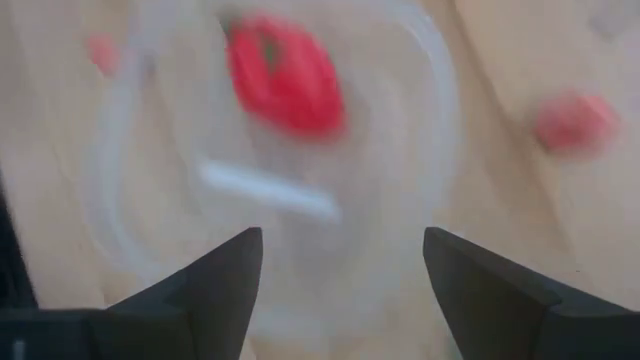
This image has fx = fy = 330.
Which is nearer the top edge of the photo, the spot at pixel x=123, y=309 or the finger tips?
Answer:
the finger tips
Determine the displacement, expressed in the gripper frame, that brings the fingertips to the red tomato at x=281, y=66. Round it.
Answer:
left 3 centimeters; up 5 centimeters; forward 7 centimeters
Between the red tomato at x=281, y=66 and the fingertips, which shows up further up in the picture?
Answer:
the red tomato at x=281, y=66
